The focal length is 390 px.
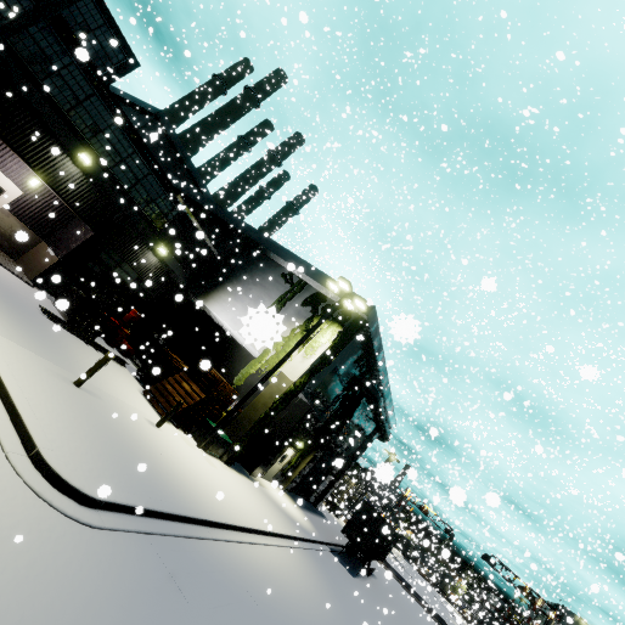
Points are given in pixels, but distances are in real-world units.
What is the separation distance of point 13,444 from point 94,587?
9.38 ft

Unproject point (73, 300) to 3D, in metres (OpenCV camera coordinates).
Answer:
(-10.68, -0.54, 18.04)

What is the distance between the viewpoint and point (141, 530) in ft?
26.2

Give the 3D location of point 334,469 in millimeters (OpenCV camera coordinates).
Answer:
(2076, 14050, 34954)

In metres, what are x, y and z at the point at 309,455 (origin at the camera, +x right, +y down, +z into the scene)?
(-0.16, 10.00, 27.51)

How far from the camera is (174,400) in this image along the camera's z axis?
18.4 metres

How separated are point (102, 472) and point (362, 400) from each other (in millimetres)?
22522

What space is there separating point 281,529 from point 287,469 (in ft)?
31.3

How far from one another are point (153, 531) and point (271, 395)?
37.1 feet

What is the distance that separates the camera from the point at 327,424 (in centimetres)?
2716

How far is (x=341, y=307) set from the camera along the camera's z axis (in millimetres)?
21287

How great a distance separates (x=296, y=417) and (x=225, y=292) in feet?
28.8

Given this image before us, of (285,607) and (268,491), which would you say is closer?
(285,607)

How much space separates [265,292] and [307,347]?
17.1ft

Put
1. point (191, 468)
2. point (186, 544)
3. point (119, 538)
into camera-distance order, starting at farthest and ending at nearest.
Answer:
1. point (191, 468)
2. point (186, 544)
3. point (119, 538)

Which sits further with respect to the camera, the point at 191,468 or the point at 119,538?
the point at 191,468

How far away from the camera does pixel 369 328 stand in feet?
70.1

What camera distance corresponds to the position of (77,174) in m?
16.9

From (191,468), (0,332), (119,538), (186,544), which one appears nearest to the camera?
(119,538)

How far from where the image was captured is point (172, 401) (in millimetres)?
17388

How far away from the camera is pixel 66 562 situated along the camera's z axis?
18.9 feet

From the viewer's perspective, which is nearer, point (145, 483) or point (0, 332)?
point (145, 483)

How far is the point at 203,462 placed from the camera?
1569cm
